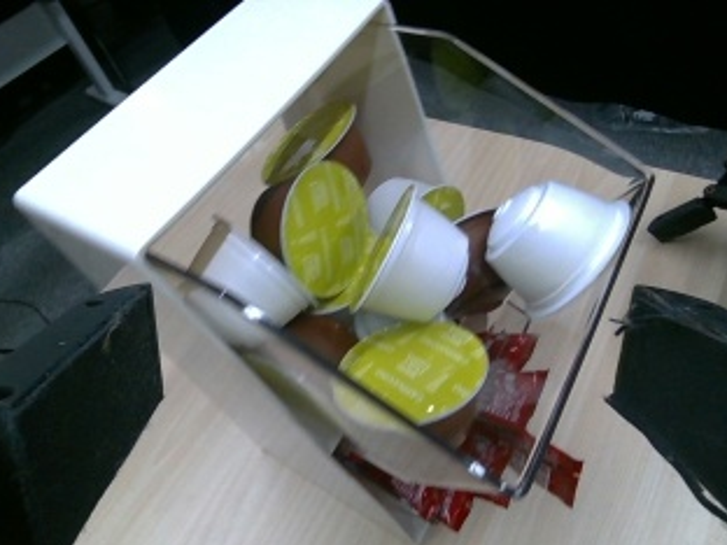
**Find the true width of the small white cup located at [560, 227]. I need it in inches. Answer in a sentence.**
From the image, the width of the small white cup located at [560, 227] is estimated at 1.7 inches.

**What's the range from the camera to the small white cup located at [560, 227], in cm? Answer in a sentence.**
From where the picture was taken, the small white cup located at [560, 227] is about 17.3 centimetres away.

